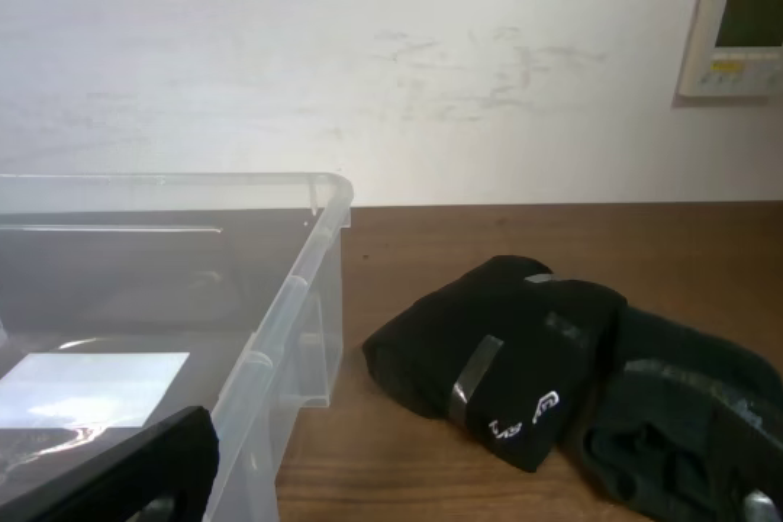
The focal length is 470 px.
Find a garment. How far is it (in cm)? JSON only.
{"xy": [512, 325], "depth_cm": 32.0}
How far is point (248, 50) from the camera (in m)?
0.524
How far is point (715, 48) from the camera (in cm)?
53.2
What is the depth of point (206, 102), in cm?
54.9
